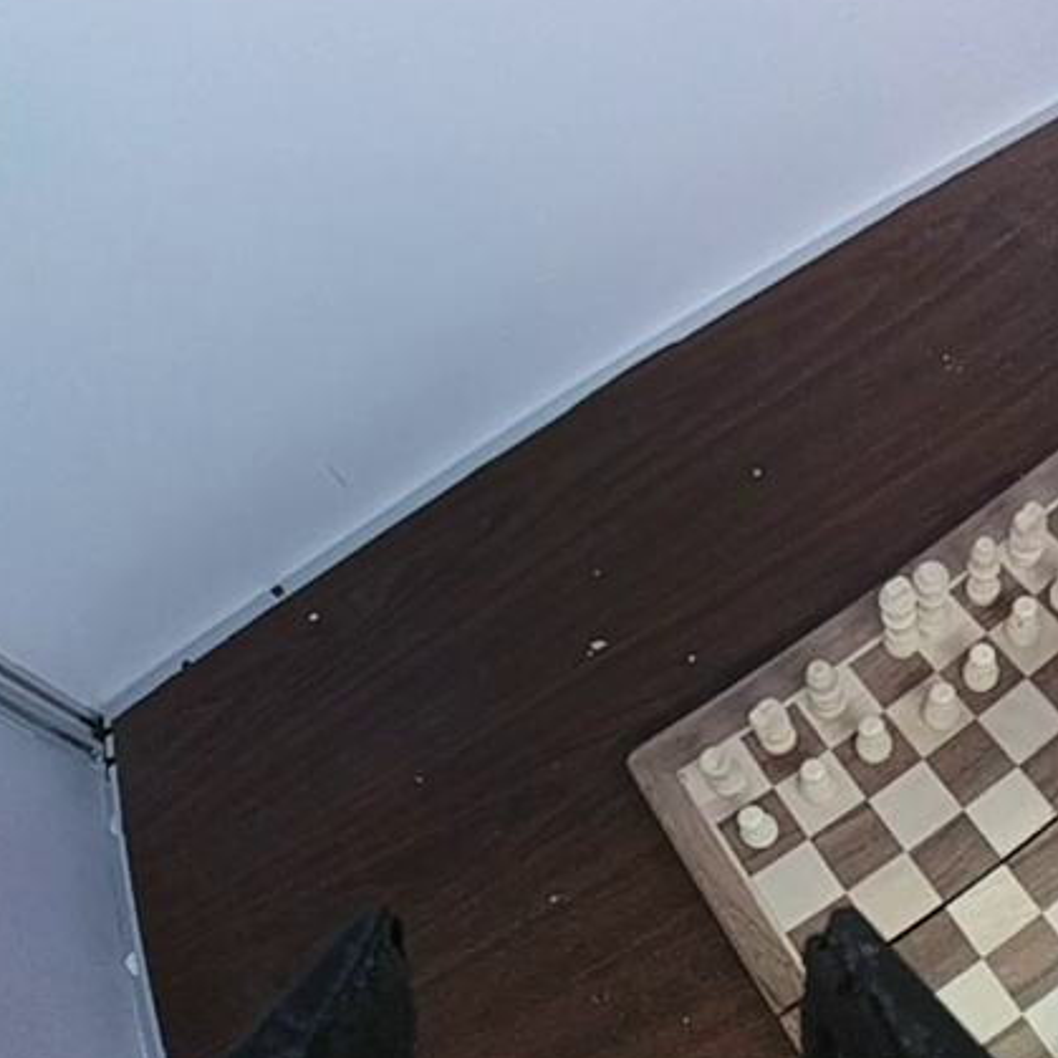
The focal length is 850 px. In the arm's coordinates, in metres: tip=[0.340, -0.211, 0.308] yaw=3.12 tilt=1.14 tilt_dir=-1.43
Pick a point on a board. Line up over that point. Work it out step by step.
Board: at (1039, 847)
Going straight down, the gripper lands at: (834, 1045)
Gap right in the picture ≈ 0.097 m
Gap up in the picture ≈ 0.068 m
Picture right, in the arm's axes = (cos(yaw), sin(yaw)) = (cos(3.12), sin(3.12)) = (-1.000, 0.022)
Picture up, in the arm's axes = (-sin(yaw), cos(yaw)) = (-0.022, -1.000)
Move = gap right × picture right + gap up × picture up = 0.097 × (-1.000, 0.022) + 0.068 × (-0.022, -1.000) = (-0.098, -0.066) m
Goal = tip + move = (0.340, -0.211) + (-0.098, -0.066) = (0.242, -0.277) m
Distance to move = √((-0.098)² + (-0.066)²) = 0.118 m
Already lined up (within 0.02 m)? 0.118 ≥ 0.02, so no
